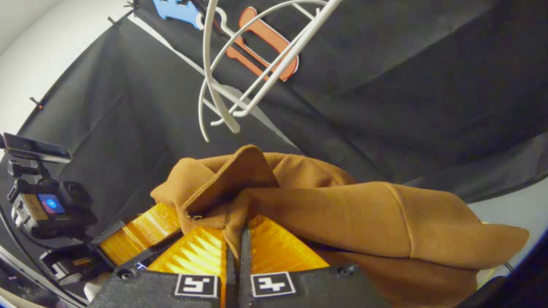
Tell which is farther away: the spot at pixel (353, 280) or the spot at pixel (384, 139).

the spot at pixel (384, 139)

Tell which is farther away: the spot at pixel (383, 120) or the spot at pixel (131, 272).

the spot at pixel (383, 120)

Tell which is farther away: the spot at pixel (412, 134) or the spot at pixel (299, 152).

the spot at pixel (299, 152)

